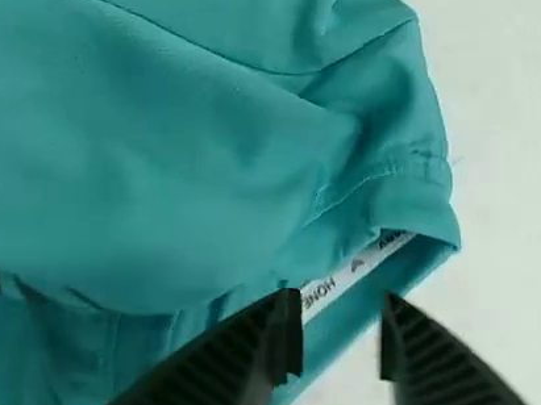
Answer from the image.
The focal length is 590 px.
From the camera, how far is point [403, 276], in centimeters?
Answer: 20.0 cm, roughly.
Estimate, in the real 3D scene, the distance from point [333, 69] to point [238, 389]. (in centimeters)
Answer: Roughly 13.0 cm.
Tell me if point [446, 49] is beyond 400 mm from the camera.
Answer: no
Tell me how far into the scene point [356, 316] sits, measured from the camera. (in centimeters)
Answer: Roughly 20.0 cm from the viewpoint.
